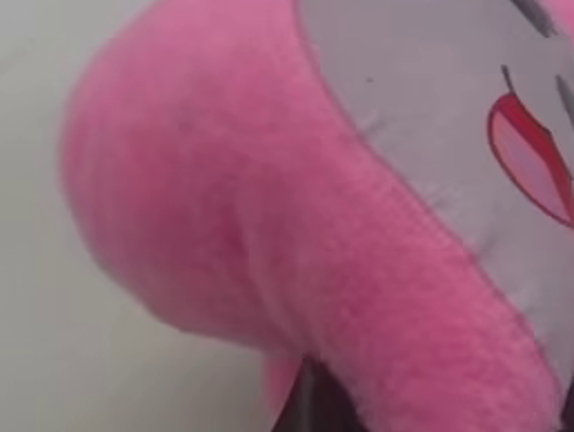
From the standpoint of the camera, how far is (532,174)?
73mm

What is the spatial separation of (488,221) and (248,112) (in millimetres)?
23

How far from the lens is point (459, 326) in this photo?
0.206ft

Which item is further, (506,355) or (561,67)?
(561,67)

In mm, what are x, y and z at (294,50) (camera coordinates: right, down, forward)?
(1, -14, 76)

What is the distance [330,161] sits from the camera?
7.0 cm

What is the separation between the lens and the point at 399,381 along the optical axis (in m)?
0.064

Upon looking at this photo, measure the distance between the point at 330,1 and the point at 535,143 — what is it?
0.022 m

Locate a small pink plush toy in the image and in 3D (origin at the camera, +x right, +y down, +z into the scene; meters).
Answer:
(390, 179), at (0.008, -0.003, 0.068)

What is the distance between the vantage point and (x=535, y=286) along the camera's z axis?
6.6 cm

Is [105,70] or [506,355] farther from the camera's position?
[105,70]

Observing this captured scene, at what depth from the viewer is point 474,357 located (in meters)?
0.062

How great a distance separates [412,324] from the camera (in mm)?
64

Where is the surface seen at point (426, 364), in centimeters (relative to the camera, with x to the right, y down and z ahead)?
(1.0, 1.1, 6.3)

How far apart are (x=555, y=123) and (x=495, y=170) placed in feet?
0.046

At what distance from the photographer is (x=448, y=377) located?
63mm
